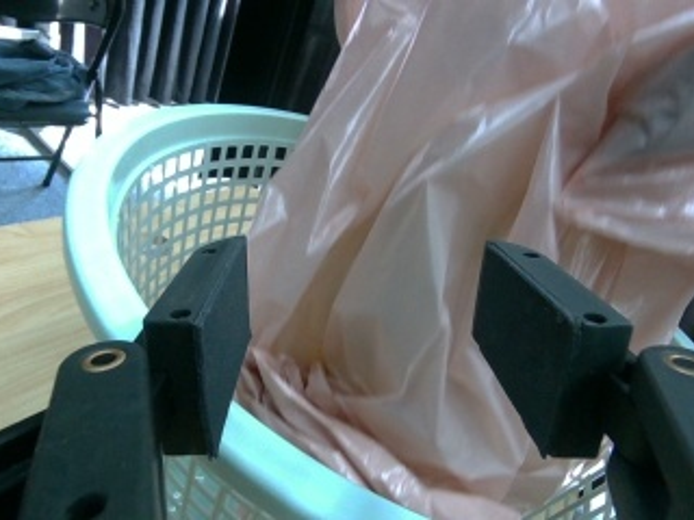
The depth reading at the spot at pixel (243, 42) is 147.4 cm.
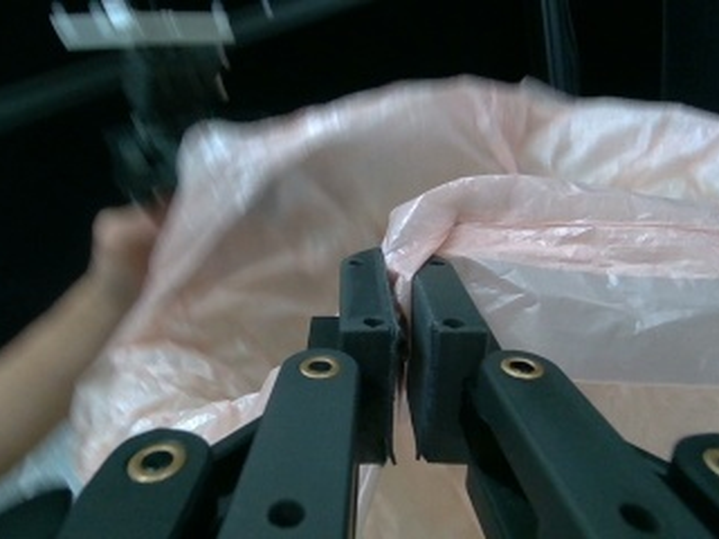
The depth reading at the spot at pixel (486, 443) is 7.3 cm.
